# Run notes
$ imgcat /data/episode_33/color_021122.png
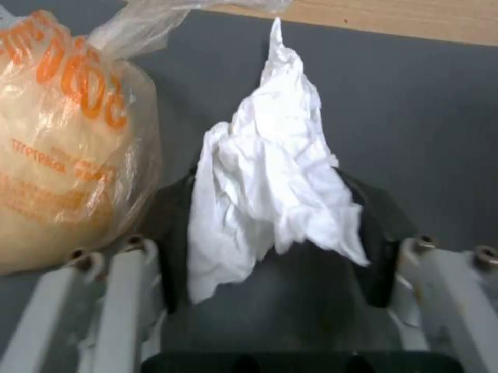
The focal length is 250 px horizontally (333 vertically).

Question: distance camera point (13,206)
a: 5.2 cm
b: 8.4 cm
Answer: b: 8.4 cm

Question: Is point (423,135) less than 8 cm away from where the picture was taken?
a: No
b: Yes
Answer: a: No

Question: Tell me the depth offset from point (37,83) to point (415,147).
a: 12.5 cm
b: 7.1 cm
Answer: b: 7.1 cm

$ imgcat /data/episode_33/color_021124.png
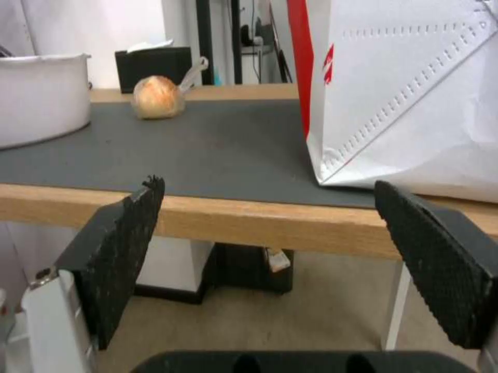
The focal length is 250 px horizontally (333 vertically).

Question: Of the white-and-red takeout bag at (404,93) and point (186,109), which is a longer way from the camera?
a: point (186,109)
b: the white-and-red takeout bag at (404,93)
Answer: a: point (186,109)

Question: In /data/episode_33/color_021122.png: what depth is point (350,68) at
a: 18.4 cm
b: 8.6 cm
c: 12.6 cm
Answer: a: 18.4 cm

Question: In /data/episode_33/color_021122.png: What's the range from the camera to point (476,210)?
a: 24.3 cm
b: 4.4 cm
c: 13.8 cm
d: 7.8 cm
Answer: c: 13.8 cm

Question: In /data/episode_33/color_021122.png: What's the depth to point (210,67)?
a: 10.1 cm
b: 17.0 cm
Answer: b: 17.0 cm

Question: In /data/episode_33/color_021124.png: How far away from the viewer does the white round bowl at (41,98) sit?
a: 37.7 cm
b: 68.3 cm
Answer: a: 37.7 cm

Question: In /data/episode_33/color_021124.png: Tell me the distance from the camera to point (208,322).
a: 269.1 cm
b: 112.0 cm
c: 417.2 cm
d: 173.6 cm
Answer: b: 112.0 cm

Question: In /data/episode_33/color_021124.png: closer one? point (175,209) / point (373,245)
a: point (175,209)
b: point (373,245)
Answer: b: point (373,245)

